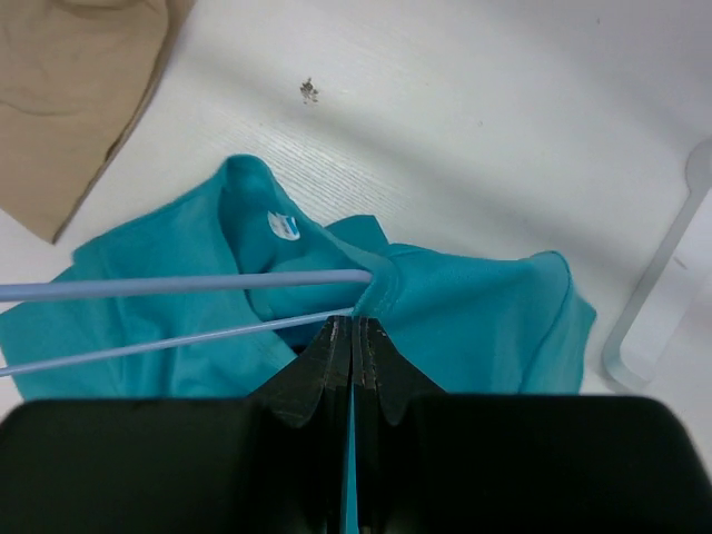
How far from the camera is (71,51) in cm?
35.9

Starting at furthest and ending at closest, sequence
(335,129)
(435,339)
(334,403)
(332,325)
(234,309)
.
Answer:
1. (335,129)
2. (234,309)
3. (435,339)
4. (332,325)
5. (334,403)

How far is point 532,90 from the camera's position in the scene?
34.9 centimetres

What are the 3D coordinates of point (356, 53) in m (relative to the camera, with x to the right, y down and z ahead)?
(0.004, -0.173, 0.357)

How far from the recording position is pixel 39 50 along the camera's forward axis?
36.0cm

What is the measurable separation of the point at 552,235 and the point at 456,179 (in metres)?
0.086

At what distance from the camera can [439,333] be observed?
0.295 m

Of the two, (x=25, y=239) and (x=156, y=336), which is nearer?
(x=156, y=336)

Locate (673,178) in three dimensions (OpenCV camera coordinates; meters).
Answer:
(0.252, -0.068, 0.339)

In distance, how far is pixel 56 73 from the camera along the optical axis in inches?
14.12

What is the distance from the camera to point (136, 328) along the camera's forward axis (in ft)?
1.059

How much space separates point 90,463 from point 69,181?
39.5 cm

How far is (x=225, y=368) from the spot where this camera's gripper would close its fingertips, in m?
0.192

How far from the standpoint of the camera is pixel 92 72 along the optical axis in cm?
35.7

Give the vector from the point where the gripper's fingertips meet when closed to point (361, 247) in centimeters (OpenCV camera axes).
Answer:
(0.7, -3.4, 18.3)

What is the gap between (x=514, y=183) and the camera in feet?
1.128

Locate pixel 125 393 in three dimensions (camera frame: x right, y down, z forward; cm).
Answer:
(-16.6, 9.4, 31.8)

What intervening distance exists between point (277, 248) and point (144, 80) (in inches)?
7.13

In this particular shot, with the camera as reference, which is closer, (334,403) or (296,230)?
(334,403)

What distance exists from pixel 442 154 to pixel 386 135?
4.7 centimetres

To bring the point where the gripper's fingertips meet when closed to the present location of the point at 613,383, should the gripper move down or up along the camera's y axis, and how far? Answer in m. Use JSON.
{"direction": "down", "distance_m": 0.069}

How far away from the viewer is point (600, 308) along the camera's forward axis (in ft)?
1.092

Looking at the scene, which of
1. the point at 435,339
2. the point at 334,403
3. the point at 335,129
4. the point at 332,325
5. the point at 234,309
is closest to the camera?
the point at 334,403

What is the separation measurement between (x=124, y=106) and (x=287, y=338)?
23.4 cm

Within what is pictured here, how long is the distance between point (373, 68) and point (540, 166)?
15.5 centimetres

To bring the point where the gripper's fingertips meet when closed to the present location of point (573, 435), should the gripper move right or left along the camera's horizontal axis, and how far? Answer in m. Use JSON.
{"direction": "right", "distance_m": 0.016}

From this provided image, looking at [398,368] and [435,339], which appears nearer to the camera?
[398,368]
